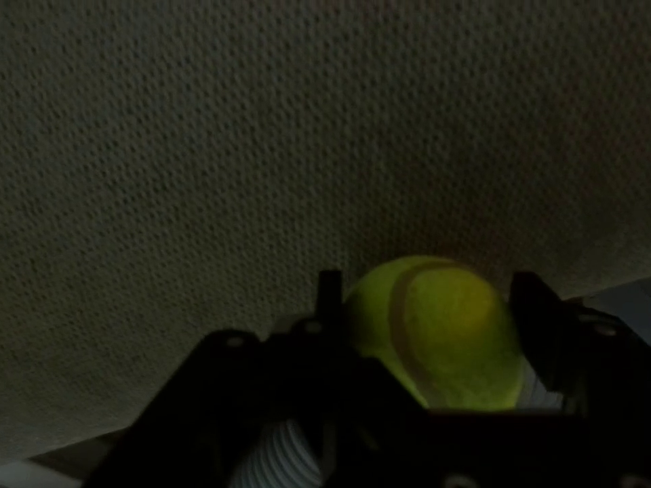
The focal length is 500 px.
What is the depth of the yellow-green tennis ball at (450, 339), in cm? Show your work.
Actual size ≈ 5.6 cm
Edges: (369, 272), (518, 396)
Size in pixels = √((518 - 369)² + (396 - 272)²) = 194 px
Distance = focal length × actual size / size in pixels = 500 × 5.6 / 194 = 14.4 cm
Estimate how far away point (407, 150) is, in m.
0.154
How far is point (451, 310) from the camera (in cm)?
14.3
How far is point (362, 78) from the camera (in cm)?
14.4
